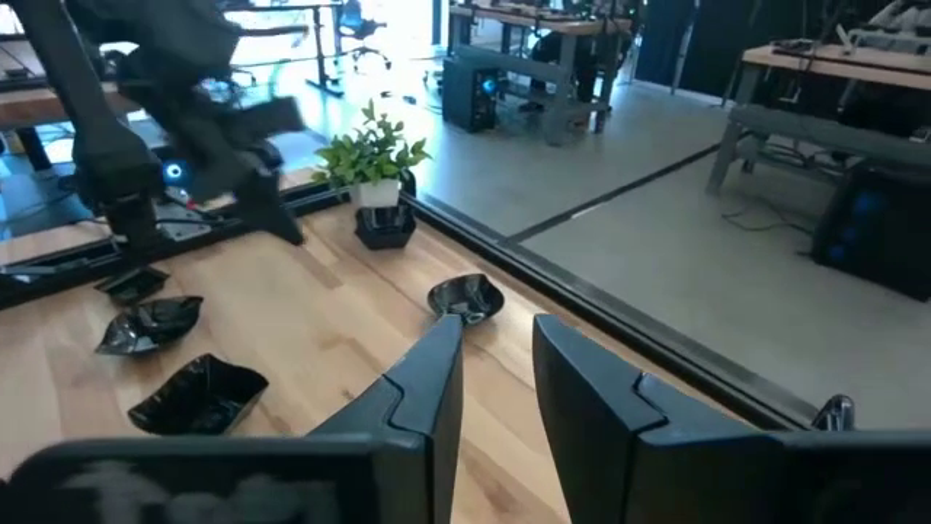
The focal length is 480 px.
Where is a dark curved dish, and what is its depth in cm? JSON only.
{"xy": [467, 297], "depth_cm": 57.3}
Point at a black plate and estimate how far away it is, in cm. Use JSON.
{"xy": [156, 320], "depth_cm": 51.4}
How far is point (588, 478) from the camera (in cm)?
7.7
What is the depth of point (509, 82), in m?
3.900
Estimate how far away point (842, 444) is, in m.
0.036
